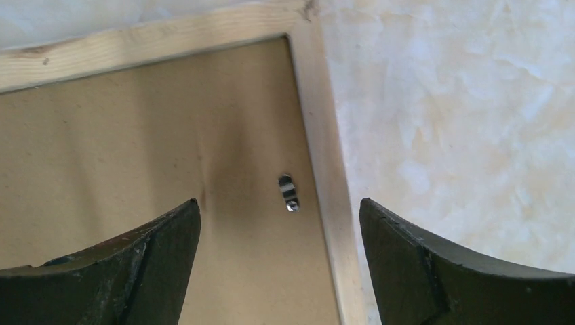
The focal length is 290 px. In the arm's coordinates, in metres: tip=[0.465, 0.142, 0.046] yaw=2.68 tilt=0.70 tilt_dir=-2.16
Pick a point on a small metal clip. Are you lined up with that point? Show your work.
Small metal clip: at (284, 181)
Going straight down, the gripper lands at: (277, 196)
Gap right in the image: about 0.004 m
Gap up in the image: about 0.008 m
Image right, in the arm's axes = (cos(yaw), sin(yaw)) = (cos(2.68), sin(2.68)) = (-0.895, 0.445)
Image up, in the arm's axes = (-sin(yaw), cos(yaw)) = (-0.445, -0.895)
Move = gap right * image right + gap up * image up = 0.004 * (-0.895, 0.445) + 0.008 * (-0.445, -0.895) = (-0.007, -0.005) m
New position = tip + move = (0.465, 0.142) + (-0.007, -0.005) = (0.458, 0.137) m
Distance to move = sqrt((-0.007)^2 + (-0.005)^2) = 0.009 m
Lined up (within 0.02 m)? 0.009 < 0.02, so yes
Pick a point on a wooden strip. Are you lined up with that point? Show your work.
Wooden strip: at (112, 50)
Going straight down, the gripper lands at: (277, 196)
Gap right in the image: about -0.074 m
Gap up in the image: about 0.072 m
Image right, in the arm's axes = (cos(yaw), sin(yaw)) = (cos(2.68), sin(2.68)) = (-0.895, 0.445)
Image up, in the arm's axes = (-sin(yaw), cos(yaw)) = (-0.445, -0.895)
Move = gap right * image right + gap up * image up = -0.074 * (-0.895, 0.445) + 0.072 * (-0.445, -0.895) = (0.034, -0.097) m
New position = tip + move = (0.465, 0.142) + (0.034, -0.097) = (0.499, 0.045) m
Distance to move = sqrt(0.034^2 + (-0.097)^2) = 0.103 m
Lined up (within 0.02 m)? 0.103 >= 0.02, so no
